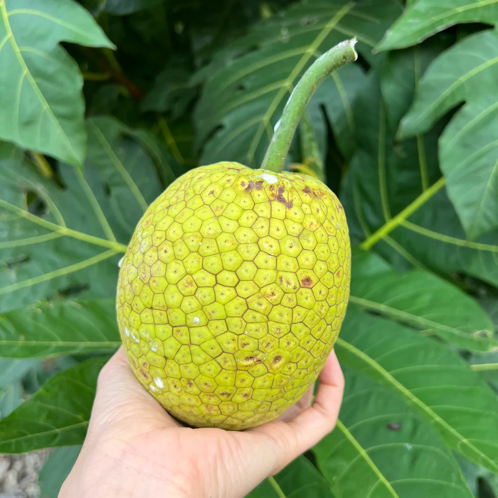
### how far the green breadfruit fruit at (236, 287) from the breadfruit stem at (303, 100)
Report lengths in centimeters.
11.3 cm

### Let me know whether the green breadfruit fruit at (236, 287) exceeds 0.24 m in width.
nope

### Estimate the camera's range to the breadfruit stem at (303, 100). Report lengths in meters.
0.353 m

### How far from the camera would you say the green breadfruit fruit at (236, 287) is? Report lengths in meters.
0.320 m

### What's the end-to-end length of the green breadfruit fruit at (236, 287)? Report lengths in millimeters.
212 mm

